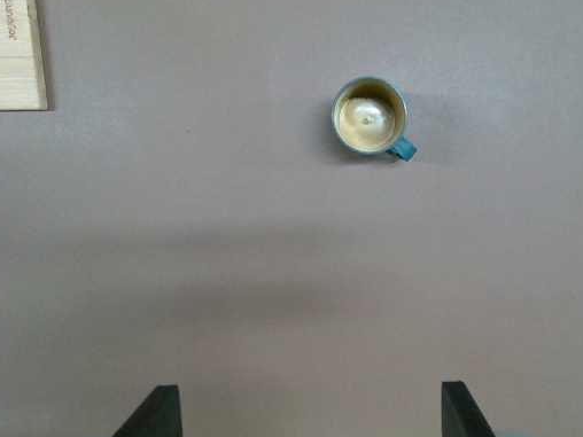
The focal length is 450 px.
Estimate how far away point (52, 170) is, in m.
0.598
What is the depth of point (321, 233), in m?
0.601
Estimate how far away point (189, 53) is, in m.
0.564
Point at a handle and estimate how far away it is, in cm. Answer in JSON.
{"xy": [404, 150], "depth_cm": 55.0}
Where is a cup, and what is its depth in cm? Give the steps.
Position in the image: (368, 108)
Endpoints: (370, 154), (382, 79)
Size in the image = √((382 - 370)² + (154 - 79)²) = 76 px
Actual size ≈ 9.0 cm
Depth = focal length × actual size / size in the image = 450 × 9.0 / 76 = 53.3 cm
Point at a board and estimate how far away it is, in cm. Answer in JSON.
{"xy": [7, 45], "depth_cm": 55.2}
